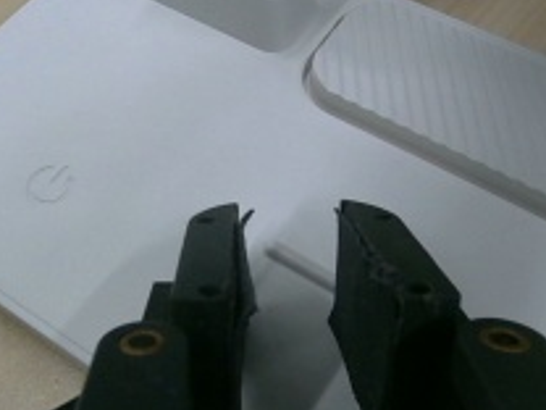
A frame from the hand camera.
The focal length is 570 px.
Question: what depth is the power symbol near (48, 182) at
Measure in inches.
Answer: About 4.8 inches.

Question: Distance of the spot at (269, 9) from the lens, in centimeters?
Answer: Somewhere near 13.7 centimeters.

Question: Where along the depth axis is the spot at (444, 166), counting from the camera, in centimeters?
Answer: I'd say 12.7 centimeters.

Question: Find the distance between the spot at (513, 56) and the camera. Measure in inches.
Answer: 5.6 inches or so.

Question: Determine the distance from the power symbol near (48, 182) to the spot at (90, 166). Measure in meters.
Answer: Straight line: 0.010 meters.

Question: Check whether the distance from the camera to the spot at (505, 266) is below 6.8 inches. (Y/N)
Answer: Y

